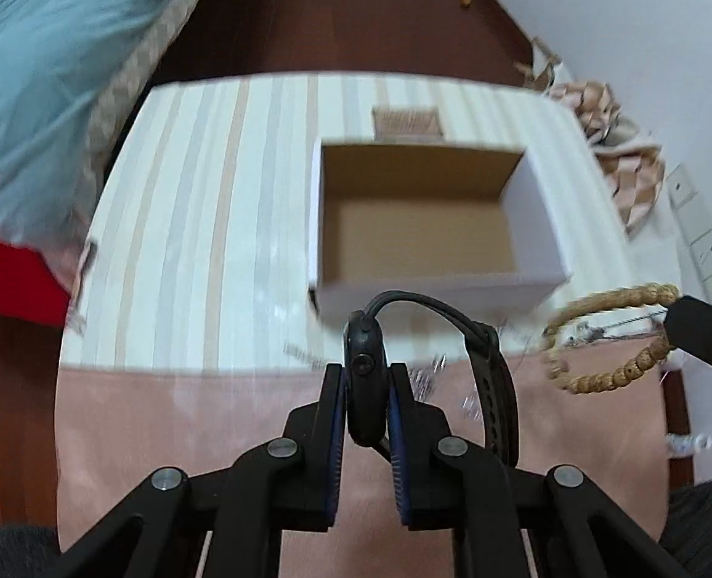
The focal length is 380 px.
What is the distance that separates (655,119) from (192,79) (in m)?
1.375

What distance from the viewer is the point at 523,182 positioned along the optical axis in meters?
0.290

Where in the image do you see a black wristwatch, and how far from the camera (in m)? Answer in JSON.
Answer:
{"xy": [364, 351], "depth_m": 0.103}

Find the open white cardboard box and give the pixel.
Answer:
[422,286]

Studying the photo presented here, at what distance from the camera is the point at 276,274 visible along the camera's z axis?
307 millimetres

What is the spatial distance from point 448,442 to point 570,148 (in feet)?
1.436

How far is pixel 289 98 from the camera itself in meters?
0.386

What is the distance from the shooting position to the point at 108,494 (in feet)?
0.743

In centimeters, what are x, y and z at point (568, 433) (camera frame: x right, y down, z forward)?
(17.5, 12.2, 26.3)

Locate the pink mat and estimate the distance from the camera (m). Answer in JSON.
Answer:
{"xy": [176, 443], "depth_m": 0.250}

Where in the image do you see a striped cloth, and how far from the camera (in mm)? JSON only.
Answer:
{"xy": [213, 203], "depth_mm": 330}

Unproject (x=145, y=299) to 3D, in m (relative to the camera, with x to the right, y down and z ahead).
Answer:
(-0.183, 0.010, 0.292)

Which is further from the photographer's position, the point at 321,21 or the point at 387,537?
the point at 321,21

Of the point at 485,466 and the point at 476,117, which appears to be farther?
the point at 476,117

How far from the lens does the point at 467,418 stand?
26.8 cm

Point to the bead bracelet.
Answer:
(607, 301)

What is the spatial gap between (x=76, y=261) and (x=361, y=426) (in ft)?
1.528

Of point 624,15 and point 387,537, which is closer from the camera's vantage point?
point 387,537

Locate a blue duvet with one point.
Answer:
(22, 74)

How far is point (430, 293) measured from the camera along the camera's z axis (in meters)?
0.251

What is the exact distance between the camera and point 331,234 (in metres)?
0.319

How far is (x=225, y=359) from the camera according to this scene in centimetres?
27.8

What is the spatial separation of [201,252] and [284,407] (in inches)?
5.97
